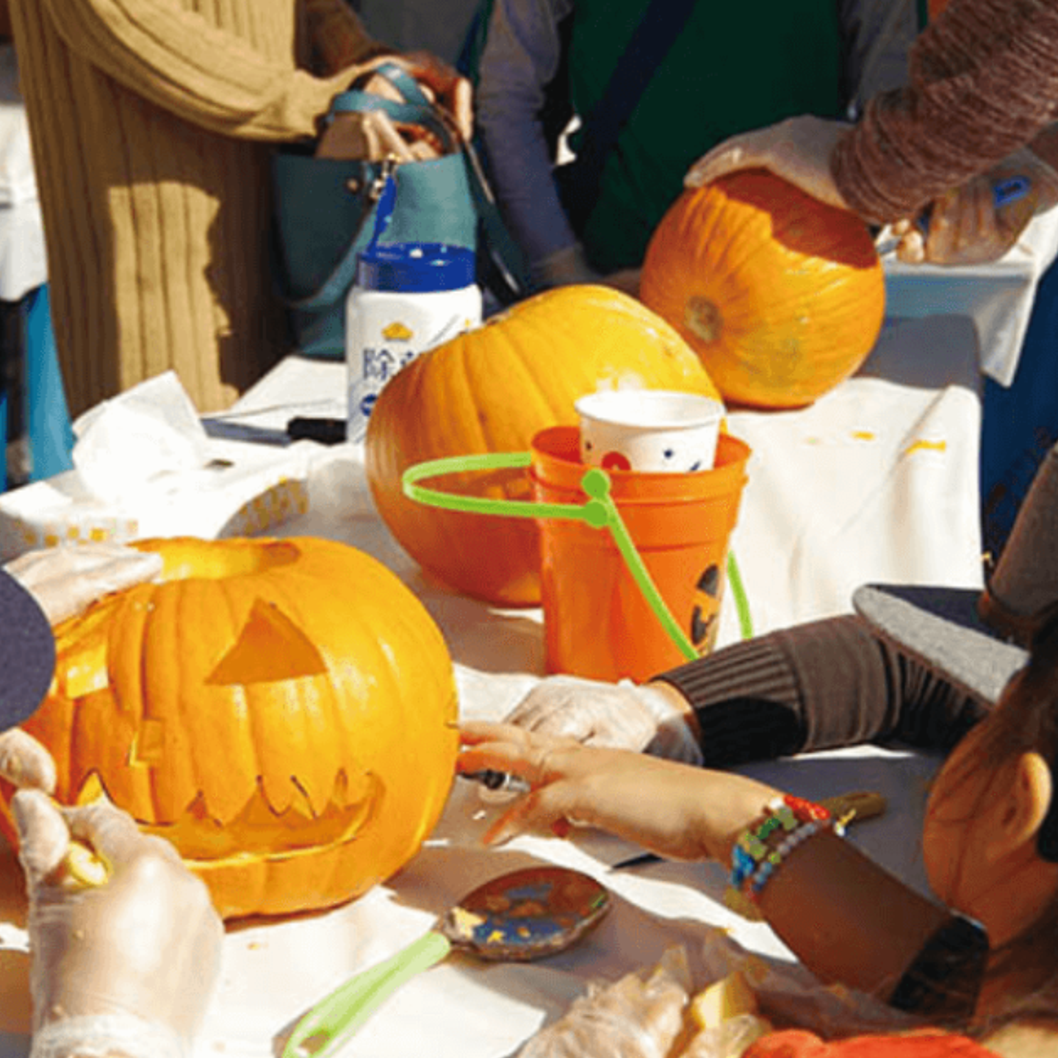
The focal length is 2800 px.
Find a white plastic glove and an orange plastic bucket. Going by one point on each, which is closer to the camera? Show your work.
White plastic glove: pixel (112, 947), depth: about 157.5 cm
Orange plastic bucket: pixel (602, 577), depth: about 198.3 cm
Depths: 157.5 < 198.3
Closer to the camera: white plastic glove
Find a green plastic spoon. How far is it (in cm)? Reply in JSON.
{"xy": [467, 925], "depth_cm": 171.6}
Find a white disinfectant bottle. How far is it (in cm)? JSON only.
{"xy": [403, 314], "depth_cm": 236.5}
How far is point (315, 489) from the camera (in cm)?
238.0
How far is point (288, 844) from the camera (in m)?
1.752
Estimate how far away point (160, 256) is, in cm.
300.8
